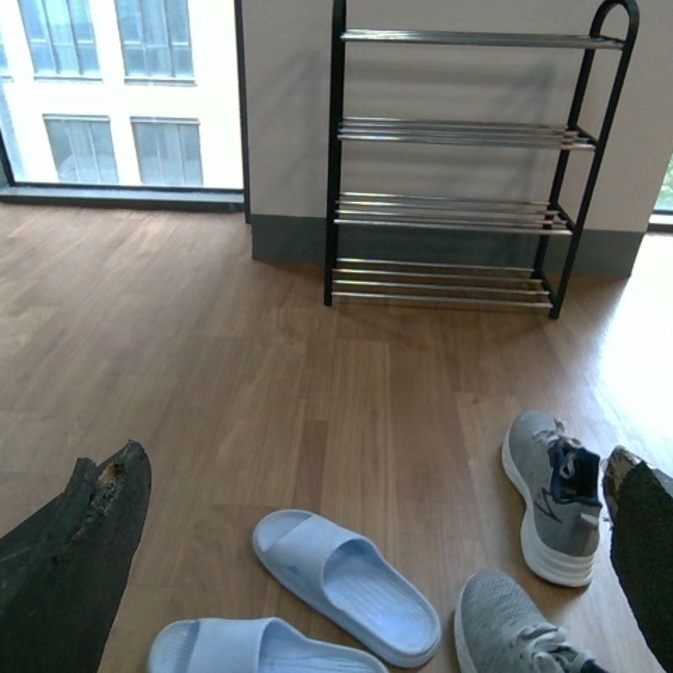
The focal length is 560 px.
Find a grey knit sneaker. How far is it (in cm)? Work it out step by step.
Position in the image: (554, 473)
Edges: (549, 416), (554, 583)
Size in the image = √((554 - 549)² + (583 - 416)²) = 167 px
Physical size ≈ 21.5 cm
Depth = focal length · physical size / size in the image = 560 · 21.5 / 167 = 72.1 cm
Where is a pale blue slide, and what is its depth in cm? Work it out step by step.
Position in the image: (327, 564)
Edges: (264, 517), (437, 644)
Size in the image = √((437 - 264)² + (644 - 517)²) = 215 px
Physical size ≈ 24.2 cm
Depth = focal length · physical size / size in the image = 560 · 24.2 / 215 = 63.0 cm
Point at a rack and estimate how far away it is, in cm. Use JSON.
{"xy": [498, 288], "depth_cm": 128.8}
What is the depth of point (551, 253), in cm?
137.3
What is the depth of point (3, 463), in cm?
80.0
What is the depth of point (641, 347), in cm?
106.8
